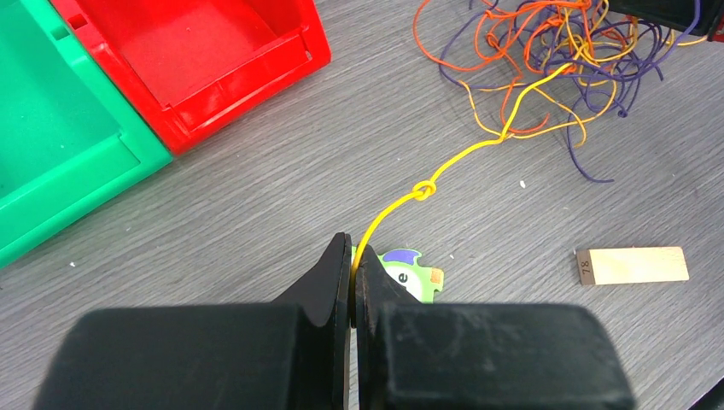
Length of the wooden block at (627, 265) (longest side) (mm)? 78 millimetres end to end.
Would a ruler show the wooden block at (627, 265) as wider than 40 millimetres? No
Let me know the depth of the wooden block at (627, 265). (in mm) 257 millimetres.
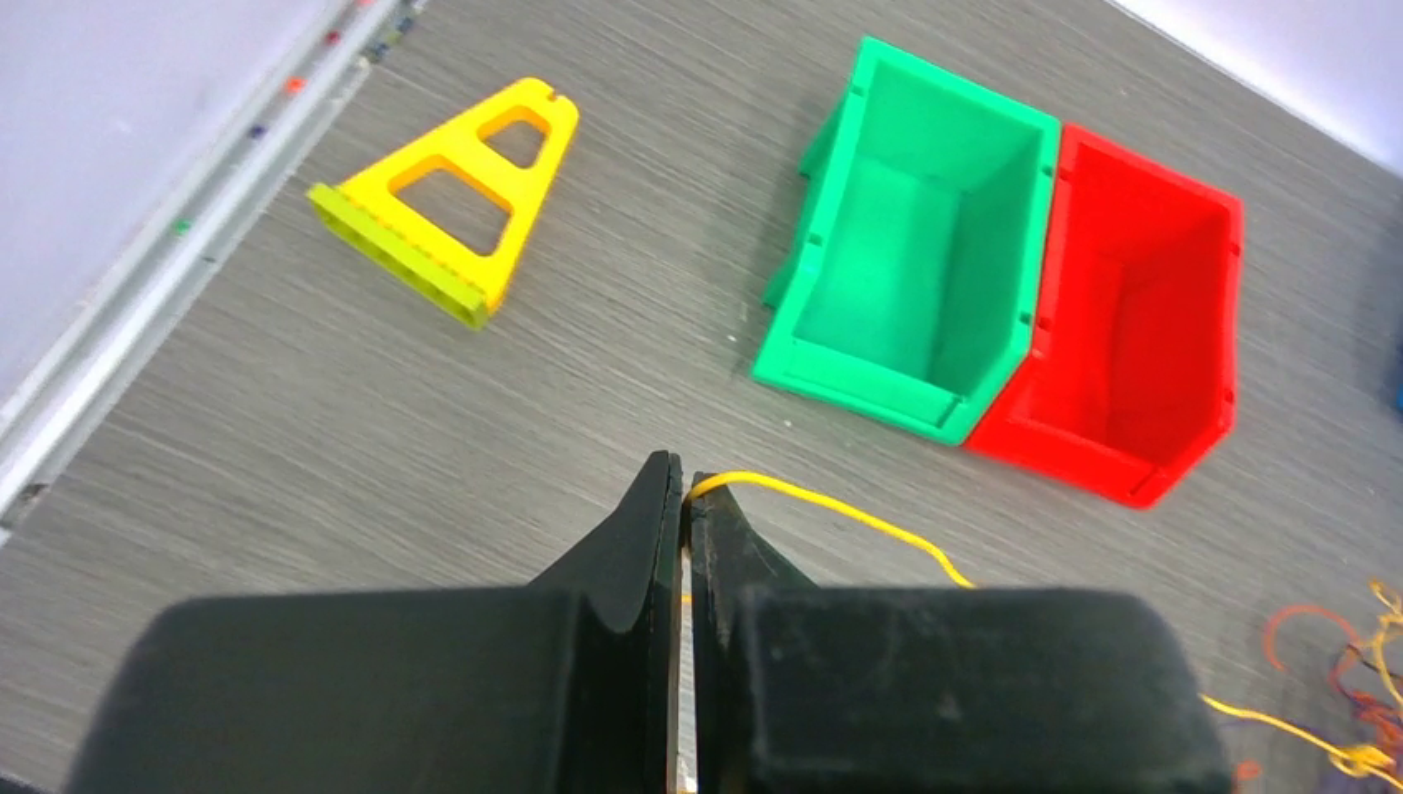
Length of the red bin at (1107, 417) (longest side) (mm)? 181 millimetres end to end.
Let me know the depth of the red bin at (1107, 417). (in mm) 438 millimetres.
